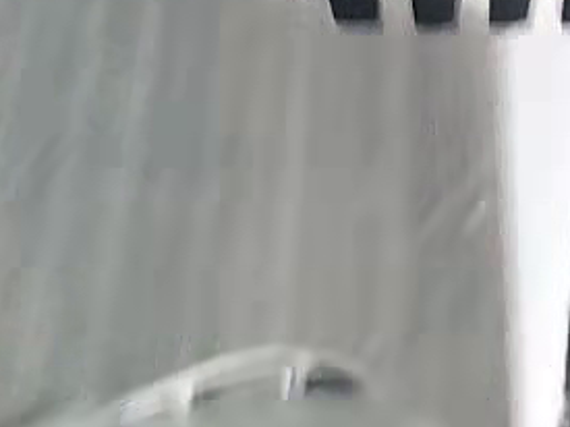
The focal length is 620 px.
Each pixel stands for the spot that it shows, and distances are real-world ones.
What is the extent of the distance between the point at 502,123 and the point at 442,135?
0.092 meters

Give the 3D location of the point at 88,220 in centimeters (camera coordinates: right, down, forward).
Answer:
(-17.2, 0.3, 63.6)

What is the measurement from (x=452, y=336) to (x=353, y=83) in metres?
0.313

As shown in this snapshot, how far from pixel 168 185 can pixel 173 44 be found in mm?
150

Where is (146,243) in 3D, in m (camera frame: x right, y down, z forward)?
(-0.125, 0.025, 0.645)

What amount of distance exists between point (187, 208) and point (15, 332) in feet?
0.549

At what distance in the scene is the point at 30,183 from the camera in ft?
2.070

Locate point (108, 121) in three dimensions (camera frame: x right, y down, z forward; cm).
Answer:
(-16.5, -9.2, 65.7)

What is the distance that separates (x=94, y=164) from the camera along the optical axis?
0.646m

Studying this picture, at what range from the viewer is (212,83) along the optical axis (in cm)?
68.7

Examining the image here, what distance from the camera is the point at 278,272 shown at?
66.9 cm

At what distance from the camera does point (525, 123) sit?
0.730 metres

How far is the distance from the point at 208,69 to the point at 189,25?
0.169 ft

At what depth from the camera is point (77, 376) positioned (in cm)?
61.4

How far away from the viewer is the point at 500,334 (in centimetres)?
71.8

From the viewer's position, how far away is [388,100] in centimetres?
73.1

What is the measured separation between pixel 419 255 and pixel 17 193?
394 mm

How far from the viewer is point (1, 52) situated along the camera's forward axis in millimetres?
643
